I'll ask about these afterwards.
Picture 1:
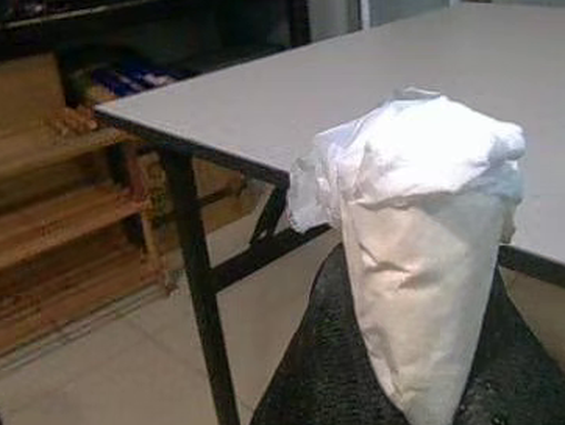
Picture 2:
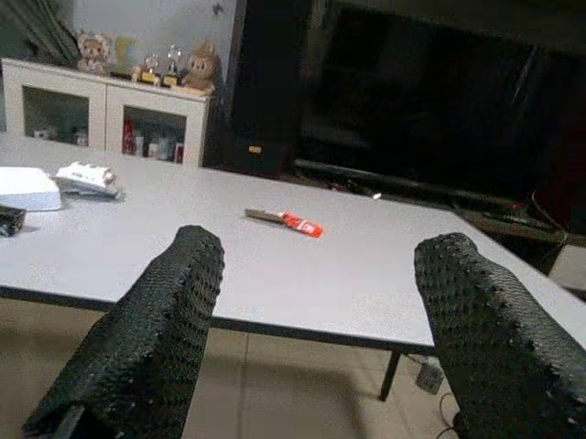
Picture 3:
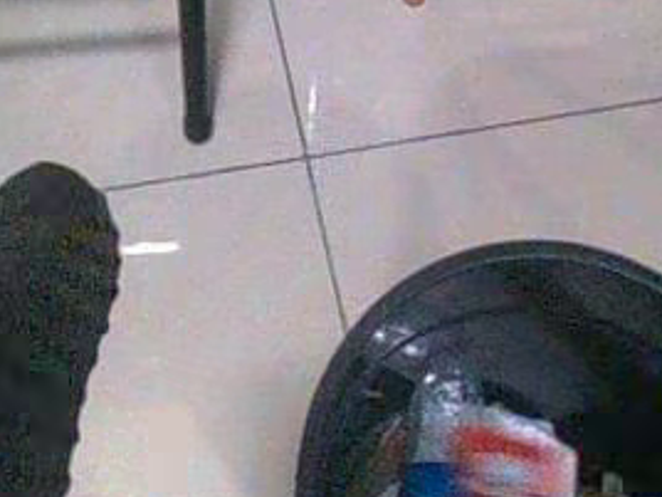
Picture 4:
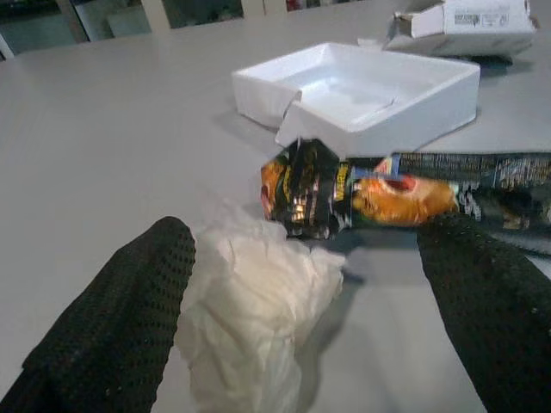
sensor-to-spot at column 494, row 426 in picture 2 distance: 3 inches.
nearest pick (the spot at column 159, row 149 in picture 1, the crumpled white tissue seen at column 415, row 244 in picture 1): The crumpled white tissue seen at column 415, row 244 in picture 1.
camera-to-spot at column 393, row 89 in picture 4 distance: 10 inches.
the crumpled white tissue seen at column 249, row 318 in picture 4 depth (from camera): 4 inches.
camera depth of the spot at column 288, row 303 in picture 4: 4 inches.
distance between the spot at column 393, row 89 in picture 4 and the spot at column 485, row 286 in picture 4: 9 inches.
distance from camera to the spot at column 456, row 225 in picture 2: 39 inches.
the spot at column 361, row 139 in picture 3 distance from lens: 33 inches.
